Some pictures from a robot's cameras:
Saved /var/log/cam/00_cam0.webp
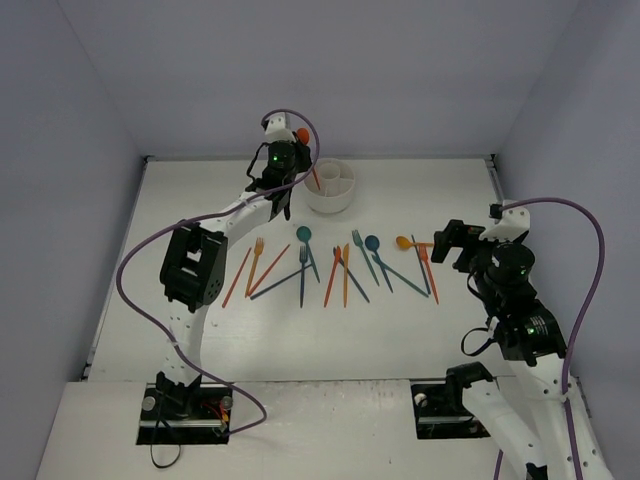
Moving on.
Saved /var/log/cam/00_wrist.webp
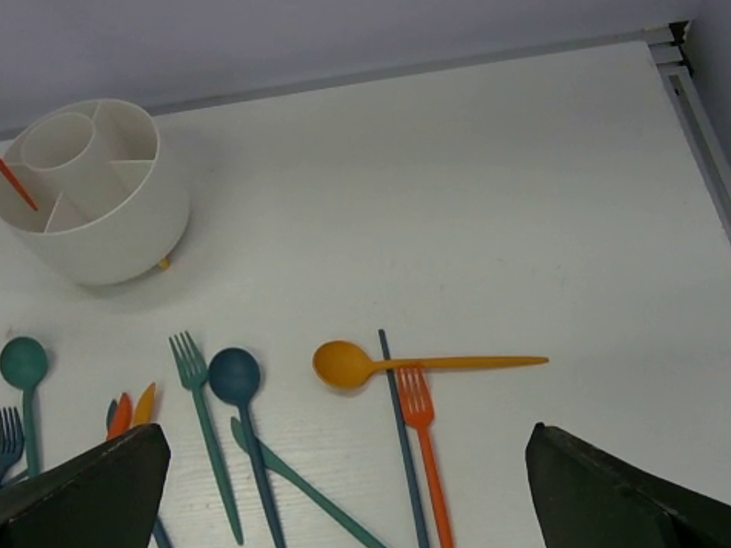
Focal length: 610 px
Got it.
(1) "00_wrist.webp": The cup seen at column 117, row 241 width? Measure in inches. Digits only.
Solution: 5.3
